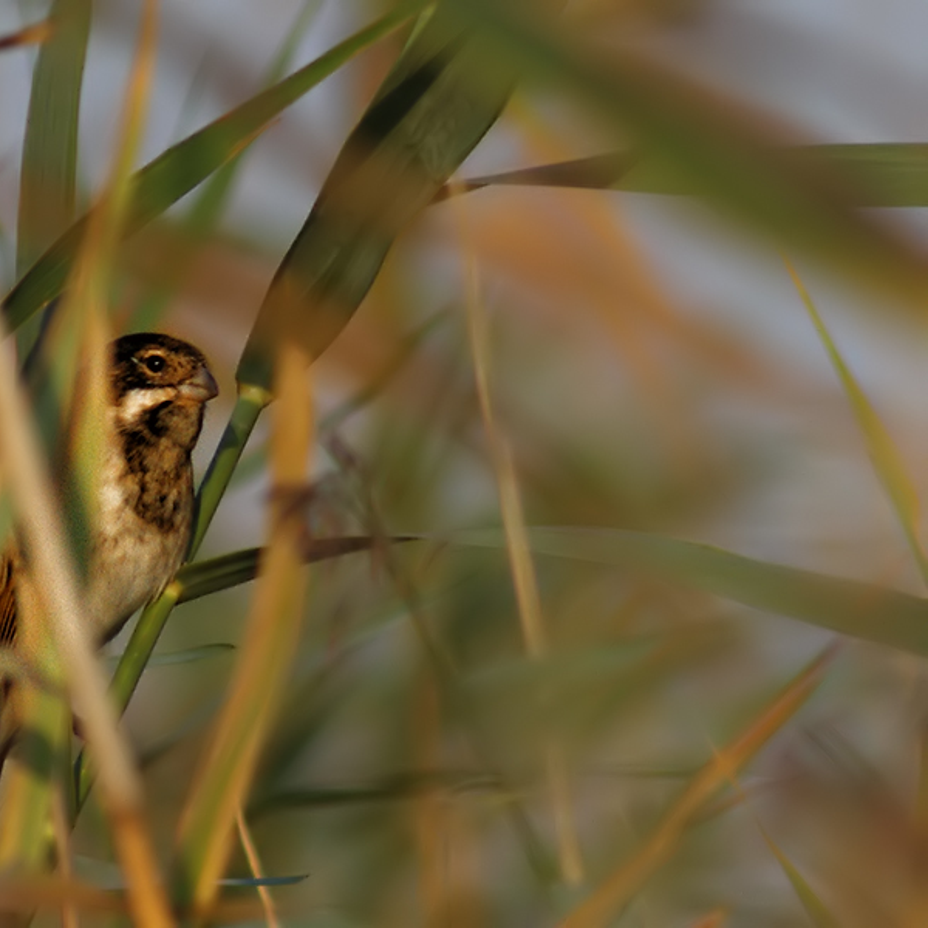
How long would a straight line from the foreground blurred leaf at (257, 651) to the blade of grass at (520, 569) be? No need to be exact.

12 cm

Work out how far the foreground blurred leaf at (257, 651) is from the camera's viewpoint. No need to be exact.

46 cm

